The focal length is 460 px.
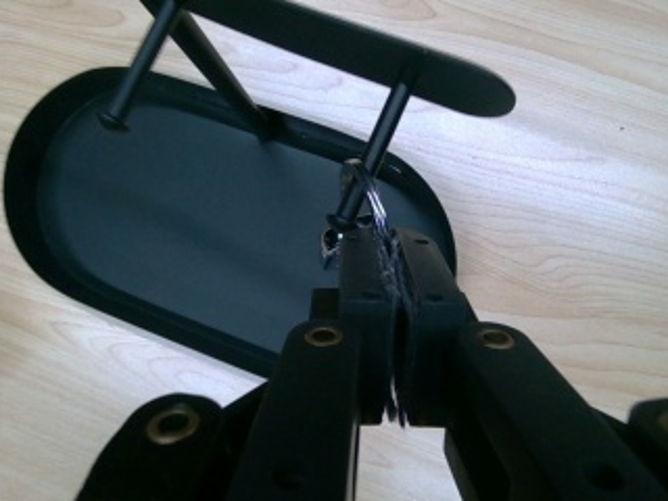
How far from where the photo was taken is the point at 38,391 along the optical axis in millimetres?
317

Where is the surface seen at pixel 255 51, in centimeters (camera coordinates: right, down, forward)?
(-5.4, -13.9, 31.7)

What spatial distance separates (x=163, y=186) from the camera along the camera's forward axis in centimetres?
31.5

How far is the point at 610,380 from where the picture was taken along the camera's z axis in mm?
277

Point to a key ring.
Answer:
(360,197)

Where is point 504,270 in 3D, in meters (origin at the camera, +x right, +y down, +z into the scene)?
(0.109, 0.013, 0.288)

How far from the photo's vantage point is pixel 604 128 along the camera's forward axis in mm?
288

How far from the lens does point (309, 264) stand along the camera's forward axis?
30.1 cm

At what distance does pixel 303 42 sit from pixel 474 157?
0.20 metres

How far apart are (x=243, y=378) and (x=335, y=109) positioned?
191 mm

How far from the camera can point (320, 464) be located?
50 mm

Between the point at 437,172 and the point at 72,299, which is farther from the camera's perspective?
the point at 72,299

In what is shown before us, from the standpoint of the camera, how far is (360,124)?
30.6cm

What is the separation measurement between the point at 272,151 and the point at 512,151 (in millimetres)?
159

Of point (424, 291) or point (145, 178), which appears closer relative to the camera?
point (424, 291)

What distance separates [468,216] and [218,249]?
0.17 metres

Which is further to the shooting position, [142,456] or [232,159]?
[232,159]

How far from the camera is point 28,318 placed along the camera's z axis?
32.2cm
